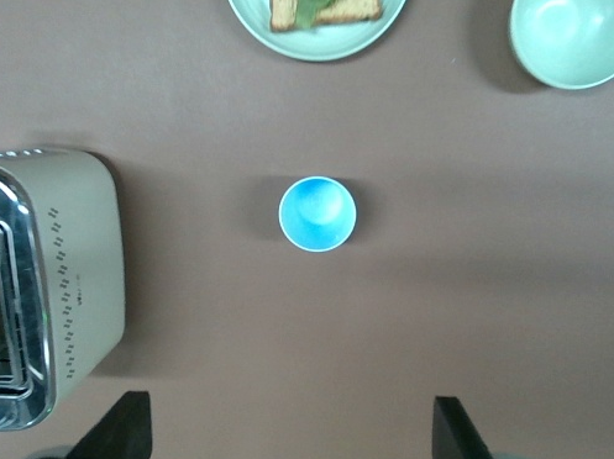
- Depth estimate for the surface at (426, 15), please. Round it.
- 0.51m
- Which one is closer to the lens, the surface at (229, 421) or the surface at (290, 17), in this image?
- the surface at (290, 17)
- Please tell me the depth of the surface at (436, 198) as seen from the camera. Round it.
- 0.55m
- Report the depth value at the surface at (179, 68). Round it.
- 0.54m
- Find the distance between the surface at (227, 207) and the camera. Round it.
- 0.57m
- camera to the surface at (419, 43) distance pls
Round it.
- 0.52m
